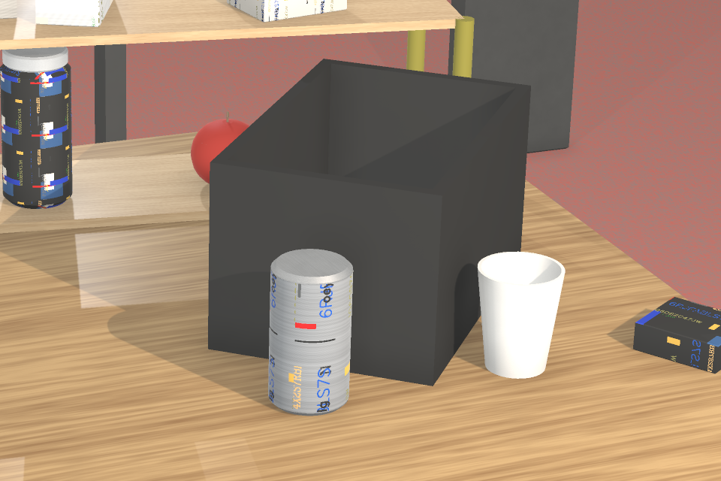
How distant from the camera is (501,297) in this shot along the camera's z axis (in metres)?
2.032

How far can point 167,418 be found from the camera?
1975mm

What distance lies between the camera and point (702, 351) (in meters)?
2.086

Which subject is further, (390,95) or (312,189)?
(390,95)

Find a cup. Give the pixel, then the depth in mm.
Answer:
(518, 311), 2033 mm

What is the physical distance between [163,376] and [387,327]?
19.1 centimetres

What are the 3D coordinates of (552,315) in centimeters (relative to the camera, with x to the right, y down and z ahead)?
(16.0, 6.2, 205.1)

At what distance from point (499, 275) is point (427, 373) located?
111 mm

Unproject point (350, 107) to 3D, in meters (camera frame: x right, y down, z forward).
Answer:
(-0.009, -0.124, 2.298)

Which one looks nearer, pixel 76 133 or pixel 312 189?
pixel 312 189

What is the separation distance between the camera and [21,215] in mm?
2343

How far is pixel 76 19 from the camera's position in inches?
90.42

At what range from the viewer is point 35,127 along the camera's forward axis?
2.322 m

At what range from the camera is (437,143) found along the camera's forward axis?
2284 millimetres

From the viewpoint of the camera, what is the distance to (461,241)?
6.791 feet

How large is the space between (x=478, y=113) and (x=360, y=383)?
0.337 meters

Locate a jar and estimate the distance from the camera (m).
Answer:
(36, 126), 2.322 m

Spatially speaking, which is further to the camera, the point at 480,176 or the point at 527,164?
the point at 527,164

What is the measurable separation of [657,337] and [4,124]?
0.664 meters
